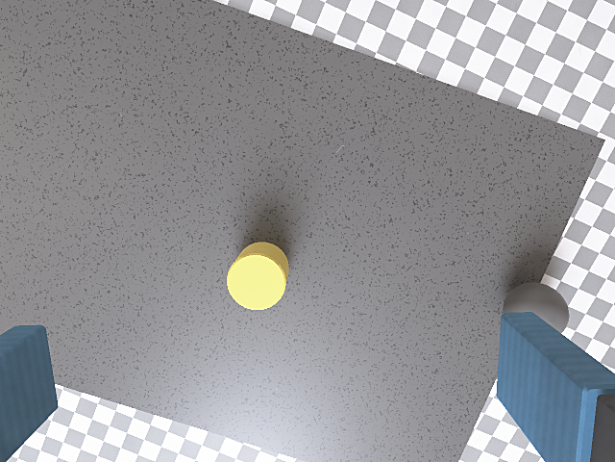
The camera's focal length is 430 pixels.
Query: Is the surface at <161, 84> leftwards compared to the claw? Yes or no?
Result: Yes.
Query: Is the cylinder leftwards compared to the claw? Yes or no?
Result: Yes.
Query: Is the ball leftwards compared to the claw? Yes or no?
Result: No.
Query: Is the surface at <238, 207> leftwards compared to the claw? Yes or no?
Result: Yes.
Query: Is the surface at <439, 440> leftwards compared to the claw? Yes or no?
Result: No.
Query: How far to go forward till I'm level with the ball?
Result: 0.133 m.
Query: How far in the gripper's pointing direction does the cylinder lie beyond the fingertips?
Result: 0.134 m.
Query: Along the tool's pointing axis, how far past the tip is the surface at <238, 207>?
Result: 0.166 m.
